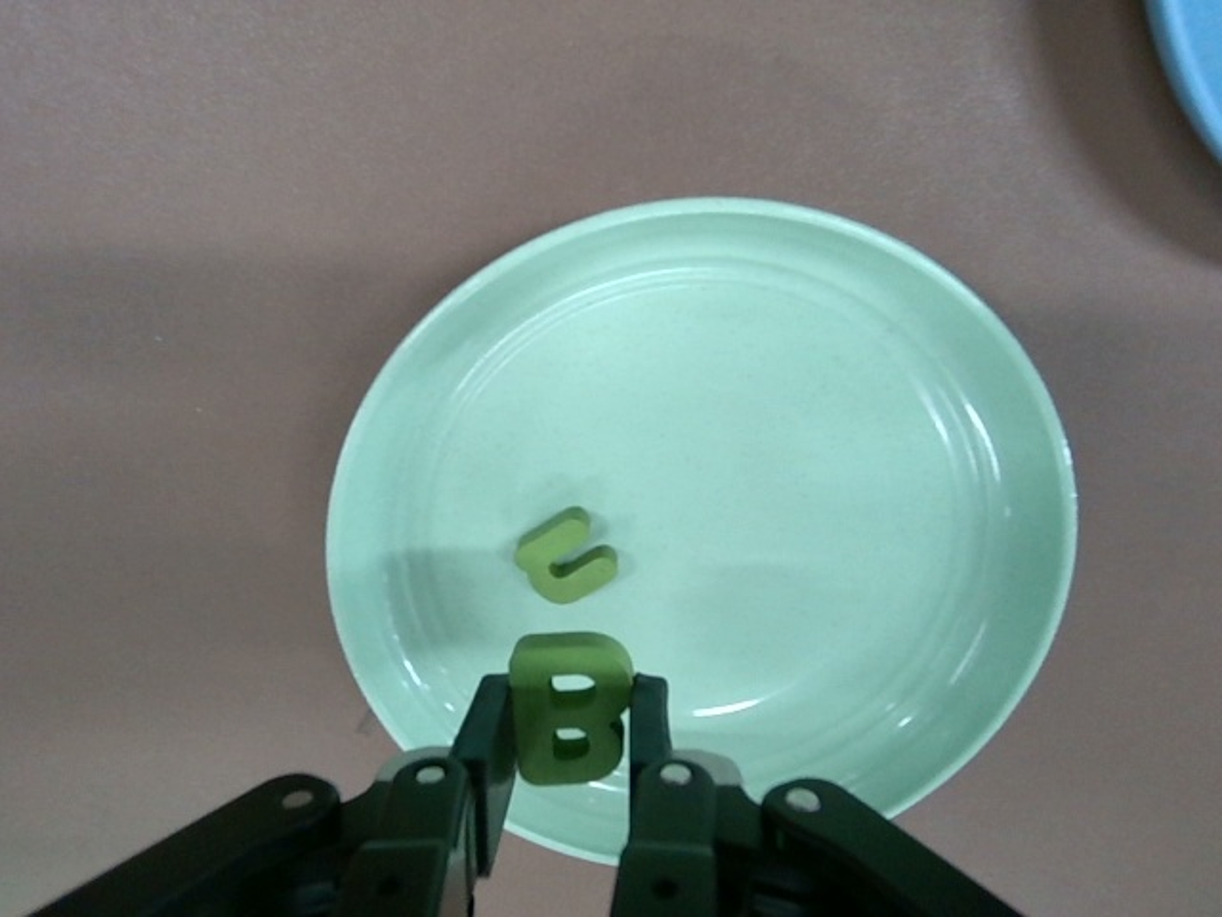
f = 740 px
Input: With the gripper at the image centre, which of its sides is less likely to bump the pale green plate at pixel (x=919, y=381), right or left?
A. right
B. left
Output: B. left
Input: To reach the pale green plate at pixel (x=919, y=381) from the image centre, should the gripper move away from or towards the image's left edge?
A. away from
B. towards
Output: A. away from
